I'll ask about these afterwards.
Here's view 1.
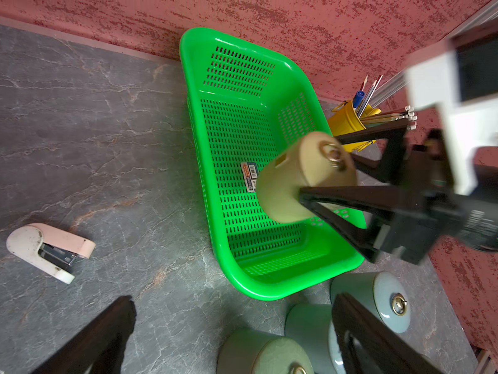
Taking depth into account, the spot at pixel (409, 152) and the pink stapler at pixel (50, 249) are 35.3 cm apart.
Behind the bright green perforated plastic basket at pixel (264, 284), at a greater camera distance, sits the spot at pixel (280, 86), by 22.7 cm.
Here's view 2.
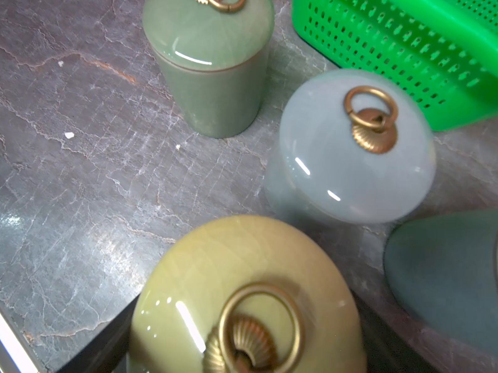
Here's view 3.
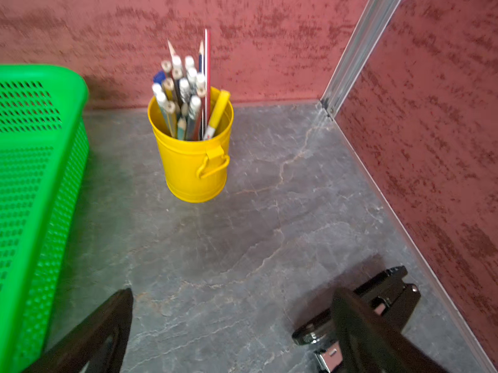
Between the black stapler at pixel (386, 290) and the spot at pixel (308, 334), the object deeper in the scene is the black stapler at pixel (386, 290).
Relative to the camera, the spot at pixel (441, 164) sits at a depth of 32.7 cm.
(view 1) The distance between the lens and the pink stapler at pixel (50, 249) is 19.7 cm.
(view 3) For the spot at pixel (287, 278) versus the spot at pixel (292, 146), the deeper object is the spot at pixel (292, 146).
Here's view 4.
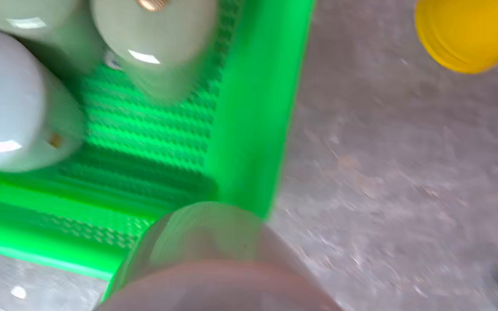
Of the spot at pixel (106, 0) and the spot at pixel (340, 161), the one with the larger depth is the spot at pixel (340, 161).
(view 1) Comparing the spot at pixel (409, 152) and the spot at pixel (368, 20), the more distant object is the spot at pixel (368, 20).
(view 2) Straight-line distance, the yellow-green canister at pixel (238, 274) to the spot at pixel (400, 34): 19.0 cm.
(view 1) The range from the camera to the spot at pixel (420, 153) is 19.0 cm.
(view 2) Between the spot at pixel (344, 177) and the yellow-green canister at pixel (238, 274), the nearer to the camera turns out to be the yellow-green canister at pixel (238, 274).
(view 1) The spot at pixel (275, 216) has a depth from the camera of 25.6 cm.
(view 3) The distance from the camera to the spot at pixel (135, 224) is 26.2 cm.
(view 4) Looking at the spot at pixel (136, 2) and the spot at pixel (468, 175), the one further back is the spot at pixel (468, 175).
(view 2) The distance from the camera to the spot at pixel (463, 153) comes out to 20.8 cm.
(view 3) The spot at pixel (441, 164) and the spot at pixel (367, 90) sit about 18.3 cm from each other.
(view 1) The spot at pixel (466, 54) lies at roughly 12.4 cm from the camera.
